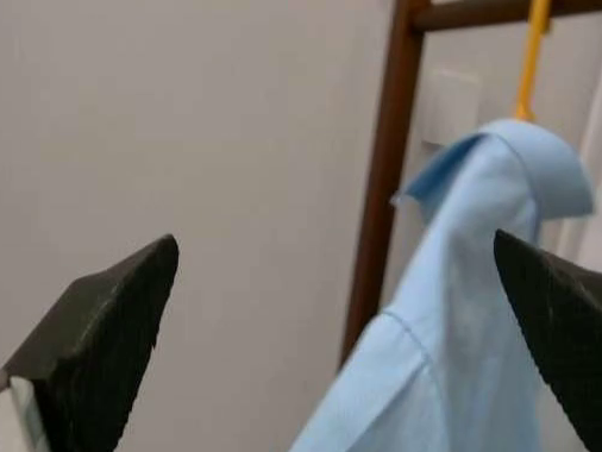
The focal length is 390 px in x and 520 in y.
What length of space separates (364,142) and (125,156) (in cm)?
35.3

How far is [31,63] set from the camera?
20.42 inches

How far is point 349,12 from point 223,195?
271mm

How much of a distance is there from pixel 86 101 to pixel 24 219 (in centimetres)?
16.0

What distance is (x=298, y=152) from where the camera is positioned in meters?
0.591

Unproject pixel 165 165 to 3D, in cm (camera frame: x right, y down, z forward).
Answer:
(-19.6, -6.5, 57.0)

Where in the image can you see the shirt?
(462, 356)

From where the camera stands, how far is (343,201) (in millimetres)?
610

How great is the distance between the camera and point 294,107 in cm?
58.2

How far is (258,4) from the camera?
551 millimetres

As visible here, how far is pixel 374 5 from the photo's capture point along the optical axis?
1.872ft

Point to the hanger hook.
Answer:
(538,23)

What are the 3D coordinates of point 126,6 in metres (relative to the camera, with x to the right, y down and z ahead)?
(-0.230, -0.217, 0.523)

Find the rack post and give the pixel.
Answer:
(384,164)

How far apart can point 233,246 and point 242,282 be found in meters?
0.045

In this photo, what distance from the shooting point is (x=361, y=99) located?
0.592 meters

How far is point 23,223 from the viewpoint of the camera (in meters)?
0.559
